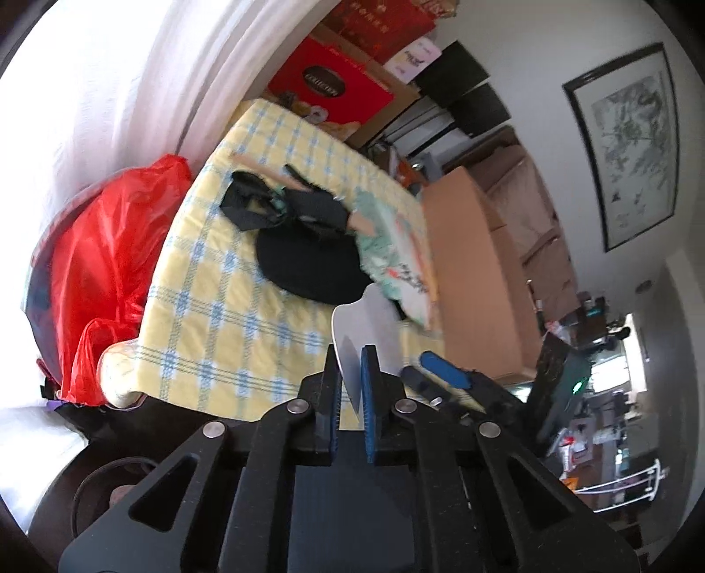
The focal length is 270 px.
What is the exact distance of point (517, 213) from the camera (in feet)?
3.490

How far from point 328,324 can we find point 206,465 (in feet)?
0.676

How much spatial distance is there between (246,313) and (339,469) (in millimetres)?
165

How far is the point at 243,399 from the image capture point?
180mm

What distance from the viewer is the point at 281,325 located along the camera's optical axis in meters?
0.225

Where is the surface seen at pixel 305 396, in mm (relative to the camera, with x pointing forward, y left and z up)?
(87, 15, -38)

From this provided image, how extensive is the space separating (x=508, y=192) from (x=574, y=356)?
3.651ft

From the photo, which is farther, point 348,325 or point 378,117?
point 378,117

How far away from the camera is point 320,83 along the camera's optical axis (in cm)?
51.8

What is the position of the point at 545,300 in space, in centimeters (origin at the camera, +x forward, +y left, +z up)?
(164.7, -144.7, -11.3)

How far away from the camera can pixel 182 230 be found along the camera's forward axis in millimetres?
194

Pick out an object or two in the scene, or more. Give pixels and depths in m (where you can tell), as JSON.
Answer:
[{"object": "red plastic bag", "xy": [106, 273]}, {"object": "flat white insole-shaped card", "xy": [366, 326], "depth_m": 0.142}, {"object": "yellow checked table", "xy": [212, 282], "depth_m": 0.197}]

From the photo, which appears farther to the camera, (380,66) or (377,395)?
(380,66)

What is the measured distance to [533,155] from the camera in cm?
107.6

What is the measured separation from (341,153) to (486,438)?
413mm

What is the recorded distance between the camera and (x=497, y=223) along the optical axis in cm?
58.9

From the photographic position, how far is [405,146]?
1161 millimetres

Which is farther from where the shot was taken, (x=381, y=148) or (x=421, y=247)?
(x=381, y=148)
